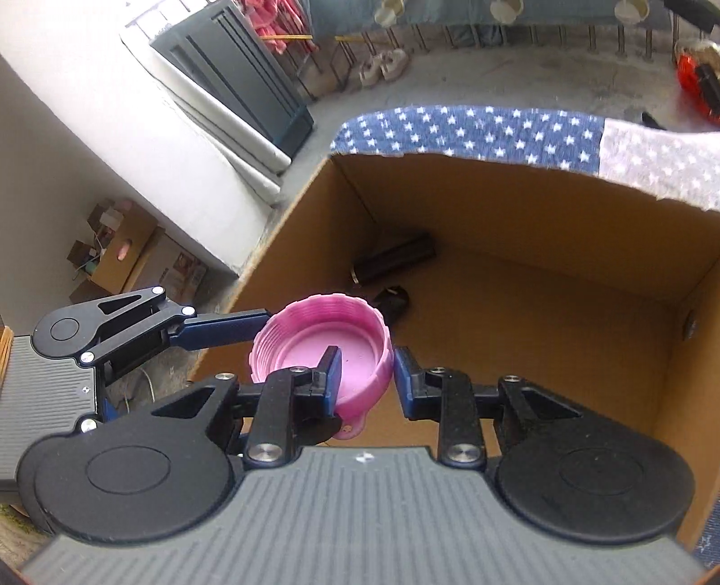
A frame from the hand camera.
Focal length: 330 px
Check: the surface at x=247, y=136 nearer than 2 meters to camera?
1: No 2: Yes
2
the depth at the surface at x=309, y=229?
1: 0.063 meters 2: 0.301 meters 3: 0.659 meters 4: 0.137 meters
2
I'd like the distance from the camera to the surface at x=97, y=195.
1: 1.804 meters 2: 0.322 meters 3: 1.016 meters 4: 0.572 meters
3
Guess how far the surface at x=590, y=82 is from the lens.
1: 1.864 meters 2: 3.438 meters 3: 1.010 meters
3
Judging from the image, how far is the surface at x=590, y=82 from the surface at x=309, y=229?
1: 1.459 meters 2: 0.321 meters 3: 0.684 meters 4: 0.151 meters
1
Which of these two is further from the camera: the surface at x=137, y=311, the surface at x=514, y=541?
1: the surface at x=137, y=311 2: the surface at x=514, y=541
1
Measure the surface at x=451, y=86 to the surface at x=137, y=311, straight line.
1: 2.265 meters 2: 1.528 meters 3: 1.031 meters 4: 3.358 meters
2
